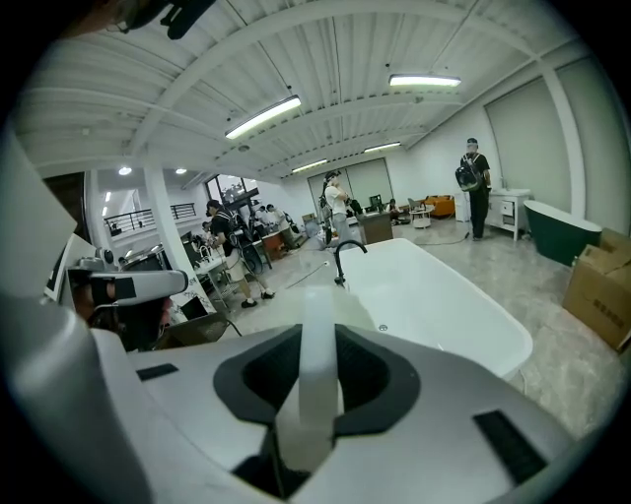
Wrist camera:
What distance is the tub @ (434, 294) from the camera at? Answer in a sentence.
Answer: Relative to the camera, the tub @ (434, 294) sits at a depth of 0.86 metres.
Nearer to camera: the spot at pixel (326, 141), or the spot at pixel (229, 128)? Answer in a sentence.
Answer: Comparing the spot at pixel (326, 141) and the spot at pixel (229, 128), the smaller distance from the camera belongs to the spot at pixel (229, 128).
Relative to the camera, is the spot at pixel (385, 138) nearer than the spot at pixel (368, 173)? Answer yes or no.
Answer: yes
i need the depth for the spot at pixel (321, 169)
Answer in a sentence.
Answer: In camera coordinates, the spot at pixel (321, 169) has a depth of 5.35 metres.
